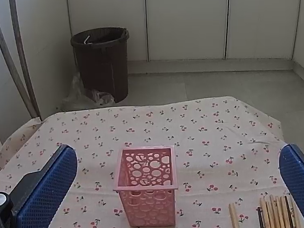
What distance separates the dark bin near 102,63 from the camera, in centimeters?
It's roughly 98.4 cm from the lens.
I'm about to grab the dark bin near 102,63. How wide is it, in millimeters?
Best guess: 224 mm.
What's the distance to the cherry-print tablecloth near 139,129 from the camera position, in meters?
It's roughly 0.519 m from the lens.
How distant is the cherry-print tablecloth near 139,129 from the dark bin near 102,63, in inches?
approx 21.4 in
